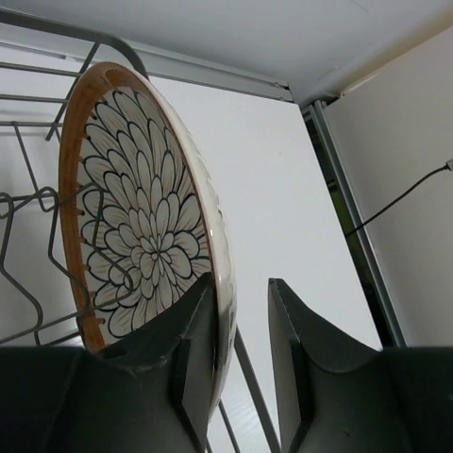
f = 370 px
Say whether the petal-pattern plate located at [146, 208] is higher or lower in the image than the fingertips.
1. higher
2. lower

1

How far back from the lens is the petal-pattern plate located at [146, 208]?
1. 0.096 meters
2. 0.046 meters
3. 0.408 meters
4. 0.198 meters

4

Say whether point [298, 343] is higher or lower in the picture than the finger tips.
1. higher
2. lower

2

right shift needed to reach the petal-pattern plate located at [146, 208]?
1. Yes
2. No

2

